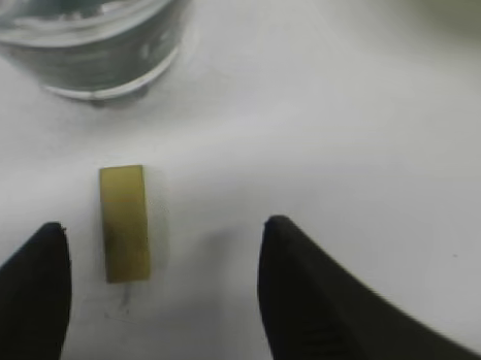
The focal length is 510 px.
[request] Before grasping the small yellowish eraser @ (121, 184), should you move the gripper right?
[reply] no
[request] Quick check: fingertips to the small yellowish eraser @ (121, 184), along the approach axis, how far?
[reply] 1.8 centimeters
